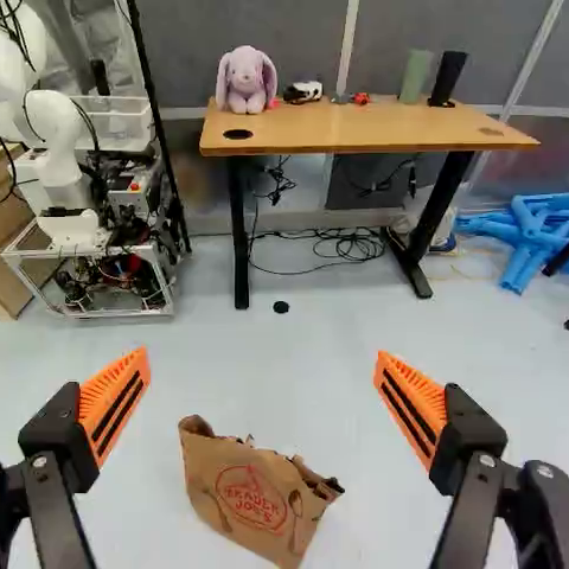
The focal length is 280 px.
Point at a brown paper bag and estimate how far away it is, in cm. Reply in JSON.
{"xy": [253, 496], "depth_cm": 67.8}
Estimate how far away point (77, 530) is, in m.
0.083
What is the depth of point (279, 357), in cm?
112.9
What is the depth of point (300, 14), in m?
1.051
